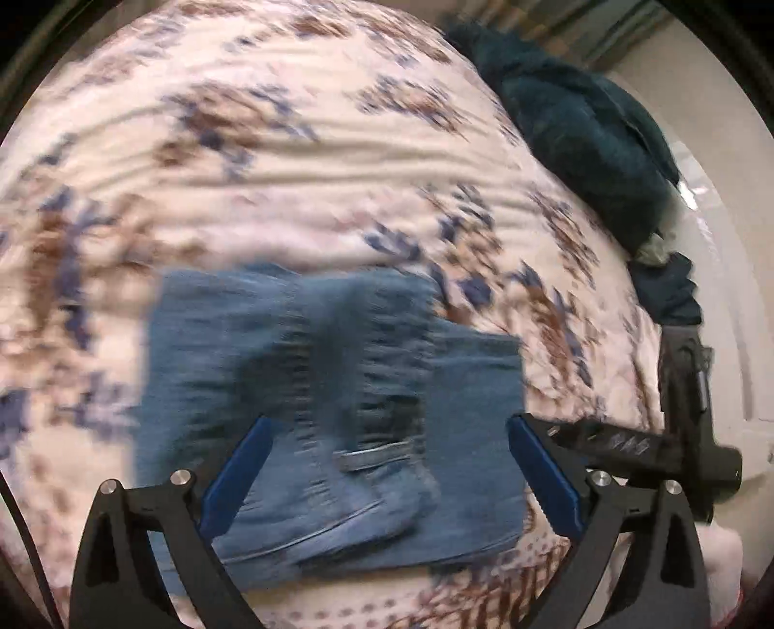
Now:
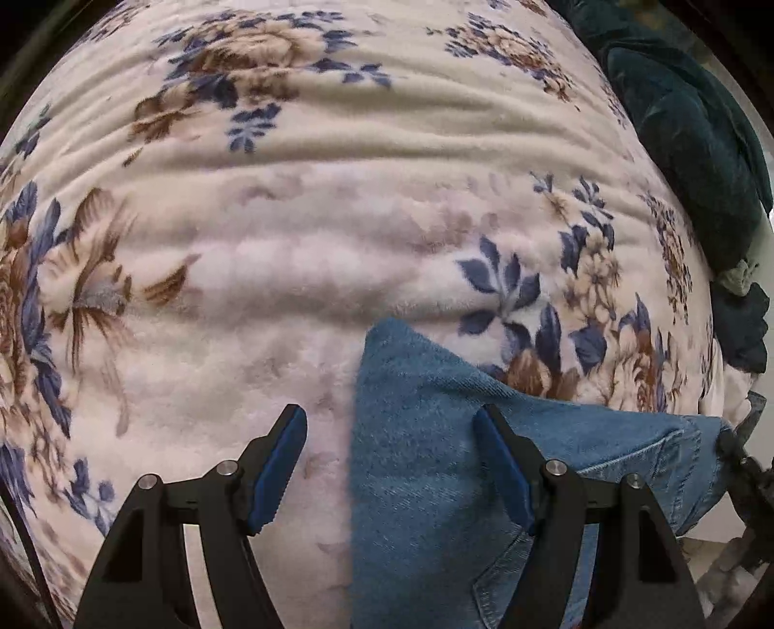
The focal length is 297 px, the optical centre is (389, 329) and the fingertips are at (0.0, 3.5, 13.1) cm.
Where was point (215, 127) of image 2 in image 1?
[213, 163]
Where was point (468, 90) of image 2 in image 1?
[370, 137]
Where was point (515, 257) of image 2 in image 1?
[400, 232]
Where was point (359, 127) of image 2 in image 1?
[299, 165]
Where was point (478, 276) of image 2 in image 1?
[375, 243]
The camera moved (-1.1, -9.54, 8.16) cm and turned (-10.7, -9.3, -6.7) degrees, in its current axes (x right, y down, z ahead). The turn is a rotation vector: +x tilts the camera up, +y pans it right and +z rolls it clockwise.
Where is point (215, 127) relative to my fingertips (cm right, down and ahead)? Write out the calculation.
In image 1: (213, 163)
Lens distortion: too large to triangulate
Estimated depth ≈ 12.1 cm
Right of the camera ≈ -10.2 cm
Down from the camera ≈ -11.8 cm
From the fingertips = (right, down, depth) - fingertips = (-10.2, -11.8, 12.1) - (0.0, 3.5, 13.1) = (-10.2, -15.3, -1.0) cm
Would closing now pinch that exact spot? no
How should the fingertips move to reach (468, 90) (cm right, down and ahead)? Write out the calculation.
In image 1: (370, 137)
Lens distortion: too large to triangulate
Estimated depth ≈ 17.6 cm
Right of the camera ≈ 6.4 cm
Down from the camera ≈ -19.4 cm
From the fingertips = (right, down, depth) - fingertips = (6.4, -19.4, 17.6) - (0.0, 3.5, 13.1) = (6.4, -22.9, 4.5) cm
Would closing now pinch that exact spot? no
